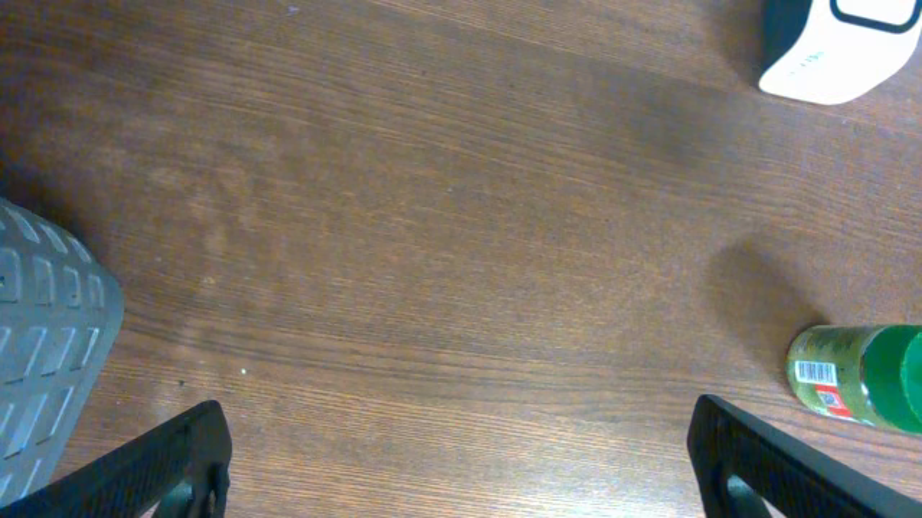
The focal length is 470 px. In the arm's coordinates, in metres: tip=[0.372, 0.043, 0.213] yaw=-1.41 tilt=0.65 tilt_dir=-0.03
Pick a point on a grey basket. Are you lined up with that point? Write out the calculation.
Grey basket: pixel (62, 302)
Where the gripper would land, going straight down: (412, 369)
Error right in the image ≈ -0.164 m
Error up in the image ≈ 0.033 m
Image right, in the arm's axes = (cos(yaw), sin(yaw)) = (cos(-1.41), sin(-1.41)) = (0.160, -0.987)
Image up, in the arm's axes = (-sin(yaw), cos(yaw)) = (0.987, 0.160)
Move = error right · image right + error up · image up = -0.164 · (0.160, -0.987) + 0.033 · (0.987, 0.160) = (0.006, 0.167) m
New position = tip + move = (0.372, 0.043) + (0.006, 0.167) = (0.378, 0.210) m
Length of the move = √(0.006² + 0.167²) = 0.167 m
Lined up (within 0.02 m)? 0.167 ≥ 0.02, so no
